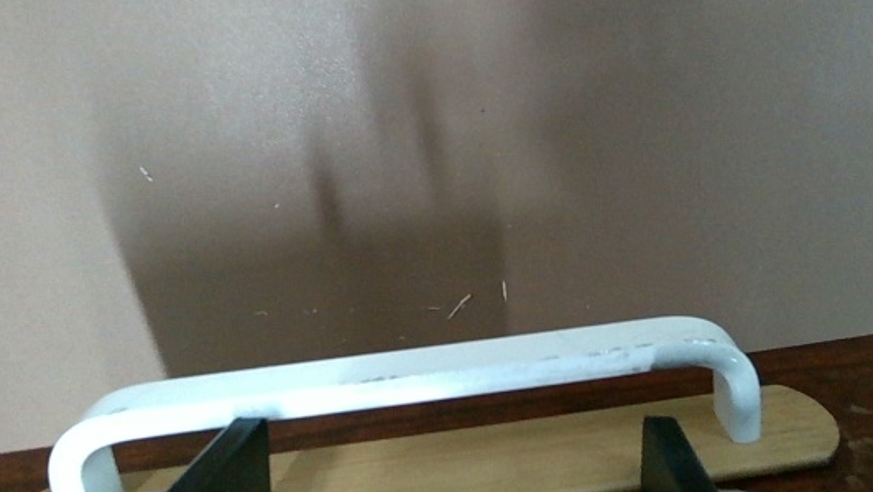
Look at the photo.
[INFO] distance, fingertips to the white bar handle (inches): 1.6
